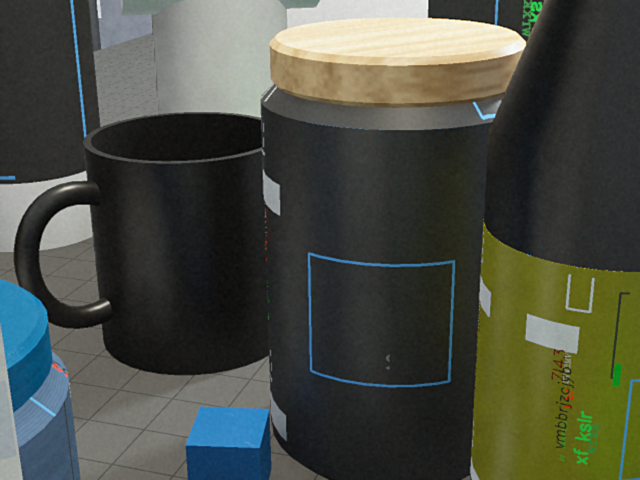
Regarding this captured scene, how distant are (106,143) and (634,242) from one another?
0.911ft

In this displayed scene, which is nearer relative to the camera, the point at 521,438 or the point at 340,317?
the point at 521,438

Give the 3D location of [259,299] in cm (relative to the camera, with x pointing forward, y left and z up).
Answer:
(41.2, 2.6, -2.5)

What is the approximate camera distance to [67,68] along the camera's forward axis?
0.527m

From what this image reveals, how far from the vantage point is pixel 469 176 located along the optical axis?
0.288 meters

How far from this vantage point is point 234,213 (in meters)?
0.391

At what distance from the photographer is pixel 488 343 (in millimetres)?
245

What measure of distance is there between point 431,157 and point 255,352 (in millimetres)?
165

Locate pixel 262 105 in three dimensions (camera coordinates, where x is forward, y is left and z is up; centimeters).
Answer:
(31.2, 1.9, 4.3)

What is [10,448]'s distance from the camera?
155mm

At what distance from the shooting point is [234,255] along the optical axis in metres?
0.397

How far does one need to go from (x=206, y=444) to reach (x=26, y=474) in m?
0.096

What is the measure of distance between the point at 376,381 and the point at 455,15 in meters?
0.302

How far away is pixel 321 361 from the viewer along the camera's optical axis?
315mm

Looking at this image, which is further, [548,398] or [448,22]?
[448,22]

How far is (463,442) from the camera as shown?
323 mm

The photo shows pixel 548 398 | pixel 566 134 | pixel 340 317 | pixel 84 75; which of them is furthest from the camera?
pixel 84 75
